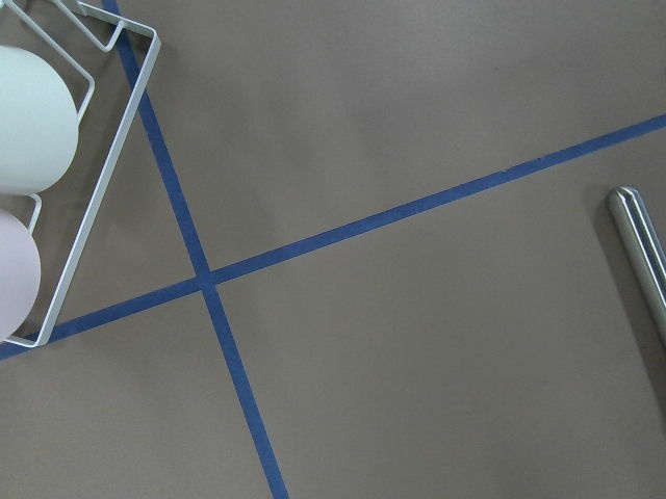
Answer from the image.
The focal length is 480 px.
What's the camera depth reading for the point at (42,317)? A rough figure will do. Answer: 316 millimeters
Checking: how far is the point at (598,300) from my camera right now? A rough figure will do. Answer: 367 millimeters
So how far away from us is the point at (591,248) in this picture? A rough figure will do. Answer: 369 millimeters
